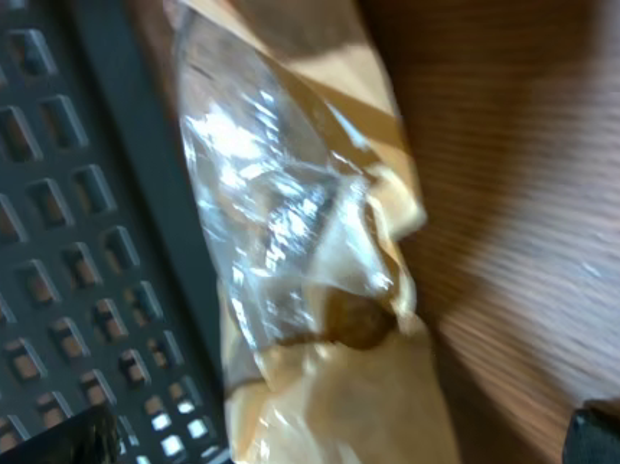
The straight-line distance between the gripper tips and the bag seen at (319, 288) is 0.03 metres.
